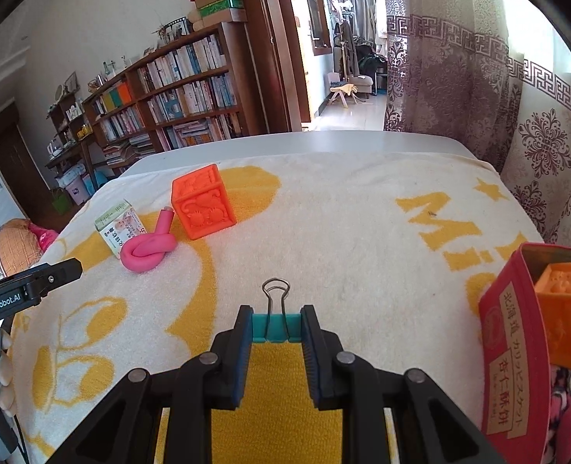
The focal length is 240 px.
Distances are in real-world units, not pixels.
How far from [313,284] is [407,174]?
202 mm

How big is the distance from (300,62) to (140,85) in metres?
1.48

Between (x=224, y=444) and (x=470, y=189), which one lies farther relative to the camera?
(x=470, y=189)

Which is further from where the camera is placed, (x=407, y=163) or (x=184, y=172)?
(x=184, y=172)

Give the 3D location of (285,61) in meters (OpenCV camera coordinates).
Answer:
(0.011, -1.049, 1.187)

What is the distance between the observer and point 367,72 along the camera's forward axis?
3136 mm

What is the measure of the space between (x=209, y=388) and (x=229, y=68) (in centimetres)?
133.7

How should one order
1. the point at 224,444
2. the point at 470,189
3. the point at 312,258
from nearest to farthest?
1. the point at 224,444
2. the point at 312,258
3. the point at 470,189

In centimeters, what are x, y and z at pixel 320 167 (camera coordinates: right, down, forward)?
(4.7, -8.7, 31.0)

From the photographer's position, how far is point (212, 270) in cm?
19.8

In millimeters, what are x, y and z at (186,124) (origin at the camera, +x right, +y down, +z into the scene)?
(-637, -724, 1366)

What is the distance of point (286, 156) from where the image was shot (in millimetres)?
353

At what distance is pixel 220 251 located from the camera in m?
0.21

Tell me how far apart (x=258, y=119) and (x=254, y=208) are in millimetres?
1235

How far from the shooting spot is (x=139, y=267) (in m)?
0.20

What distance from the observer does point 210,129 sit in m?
1.36

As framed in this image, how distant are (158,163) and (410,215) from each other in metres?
0.50

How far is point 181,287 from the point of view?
0.614ft

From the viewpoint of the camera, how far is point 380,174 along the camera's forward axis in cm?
27.7

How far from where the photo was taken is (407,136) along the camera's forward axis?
0.39 m

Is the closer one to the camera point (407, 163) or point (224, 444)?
point (224, 444)

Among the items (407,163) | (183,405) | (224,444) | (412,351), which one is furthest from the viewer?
(407,163)

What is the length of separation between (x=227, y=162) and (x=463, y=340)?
380 millimetres
